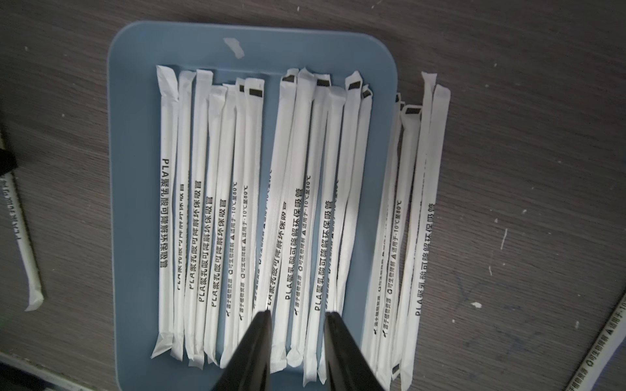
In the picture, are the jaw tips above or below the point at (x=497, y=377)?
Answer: Above
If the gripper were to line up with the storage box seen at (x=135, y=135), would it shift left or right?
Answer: Left
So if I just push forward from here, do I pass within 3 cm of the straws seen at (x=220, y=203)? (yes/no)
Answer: No
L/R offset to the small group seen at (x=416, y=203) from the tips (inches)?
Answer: 3.4 in right
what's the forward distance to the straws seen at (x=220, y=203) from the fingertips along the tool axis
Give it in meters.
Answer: 0.097 m
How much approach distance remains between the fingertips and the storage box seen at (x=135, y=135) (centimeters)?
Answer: 9.2 cm
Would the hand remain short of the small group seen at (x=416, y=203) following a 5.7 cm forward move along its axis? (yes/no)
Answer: Yes
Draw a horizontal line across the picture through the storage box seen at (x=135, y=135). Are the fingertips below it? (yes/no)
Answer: Yes
